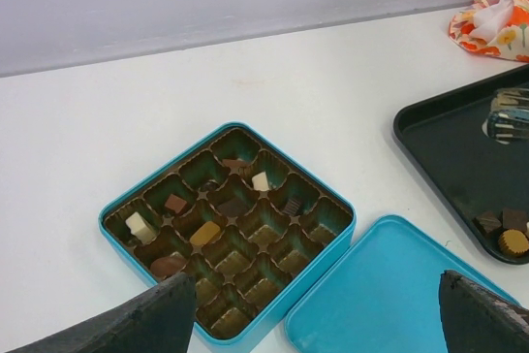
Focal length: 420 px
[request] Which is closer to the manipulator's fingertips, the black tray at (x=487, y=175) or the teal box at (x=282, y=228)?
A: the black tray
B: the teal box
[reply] B
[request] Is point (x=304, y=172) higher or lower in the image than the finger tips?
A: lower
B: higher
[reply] B
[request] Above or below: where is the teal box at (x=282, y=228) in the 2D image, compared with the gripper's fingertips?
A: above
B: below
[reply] A
